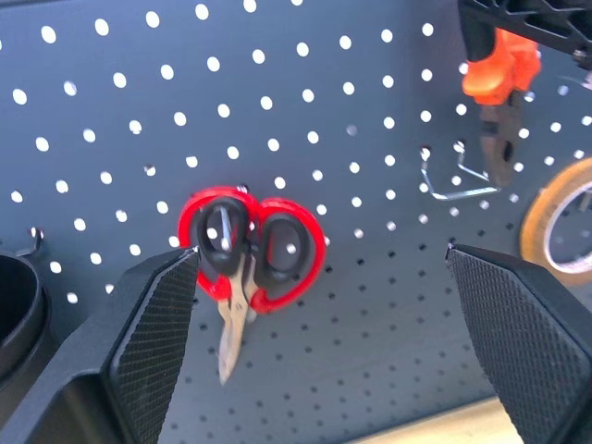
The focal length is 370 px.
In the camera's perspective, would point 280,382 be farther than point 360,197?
Yes

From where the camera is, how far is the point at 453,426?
1.137 ft

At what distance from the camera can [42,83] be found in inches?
7.09

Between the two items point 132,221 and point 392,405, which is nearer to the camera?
point 132,221

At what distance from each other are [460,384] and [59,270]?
13.84 inches

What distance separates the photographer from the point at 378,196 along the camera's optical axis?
0.776 ft

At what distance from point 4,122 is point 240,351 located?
0.683ft

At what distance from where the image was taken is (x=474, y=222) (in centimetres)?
25.8

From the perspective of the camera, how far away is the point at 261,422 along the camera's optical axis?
326mm

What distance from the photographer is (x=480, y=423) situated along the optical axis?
34.5 centimetres

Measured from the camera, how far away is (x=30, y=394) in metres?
0.054

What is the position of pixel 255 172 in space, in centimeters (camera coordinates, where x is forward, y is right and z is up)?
(21.6, -2.4, 3.1)

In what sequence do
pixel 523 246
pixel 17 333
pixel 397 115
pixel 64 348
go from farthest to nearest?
pixel 523 246
pixel 397 115
pixel 17 333
pixel 64 348

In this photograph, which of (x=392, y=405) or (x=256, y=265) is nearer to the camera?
(x=256, y=265)

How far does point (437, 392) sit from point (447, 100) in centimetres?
27.4

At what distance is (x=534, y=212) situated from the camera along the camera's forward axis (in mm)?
259

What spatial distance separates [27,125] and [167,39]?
0.283 feet

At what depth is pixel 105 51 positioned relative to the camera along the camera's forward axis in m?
0.178

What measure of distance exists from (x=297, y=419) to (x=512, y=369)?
30.0 cm

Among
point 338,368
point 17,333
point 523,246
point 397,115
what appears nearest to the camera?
point 17,333

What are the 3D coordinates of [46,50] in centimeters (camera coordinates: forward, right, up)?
(17.4, -12.1, 8.5)

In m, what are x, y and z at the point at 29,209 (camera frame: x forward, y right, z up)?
(0.207, -0.153, 0.009)

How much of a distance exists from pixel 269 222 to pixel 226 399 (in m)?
0.192
